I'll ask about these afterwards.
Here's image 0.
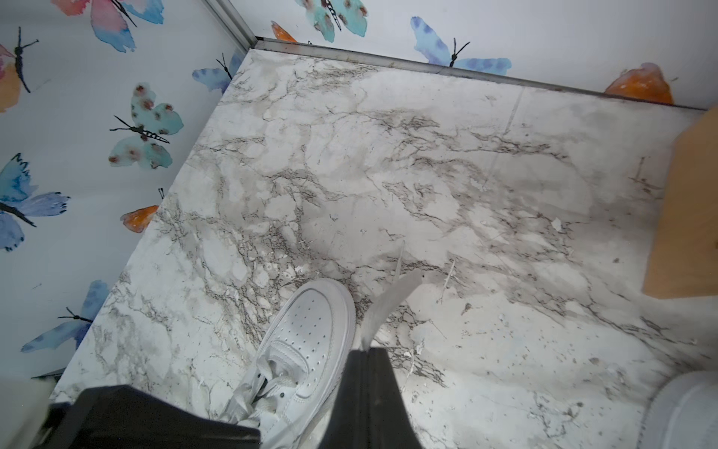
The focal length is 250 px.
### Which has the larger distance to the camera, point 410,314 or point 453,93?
point 453,93

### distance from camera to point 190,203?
44.4 cm

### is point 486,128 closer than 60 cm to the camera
yes

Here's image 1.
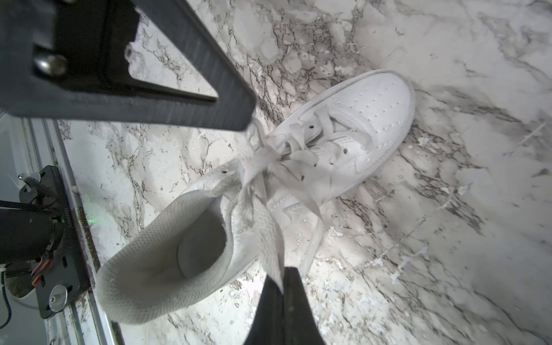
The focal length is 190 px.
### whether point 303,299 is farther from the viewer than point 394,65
no

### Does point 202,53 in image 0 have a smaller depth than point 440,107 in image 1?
no

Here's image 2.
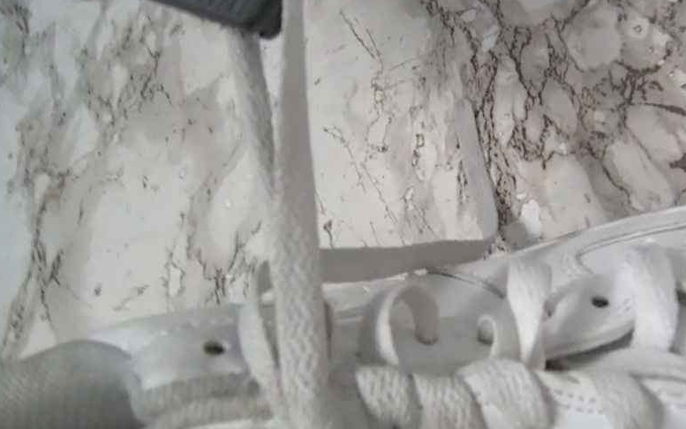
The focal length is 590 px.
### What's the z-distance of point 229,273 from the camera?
25.6 cm

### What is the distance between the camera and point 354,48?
28.8 cm

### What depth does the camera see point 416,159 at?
24.2 cm

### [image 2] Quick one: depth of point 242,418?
10.2 cm

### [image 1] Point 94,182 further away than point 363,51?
yes

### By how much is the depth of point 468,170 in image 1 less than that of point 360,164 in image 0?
16.5 cm

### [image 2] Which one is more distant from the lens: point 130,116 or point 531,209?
point 130,116

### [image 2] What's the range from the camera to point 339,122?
26.9 cm

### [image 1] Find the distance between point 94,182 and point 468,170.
47.3 cm

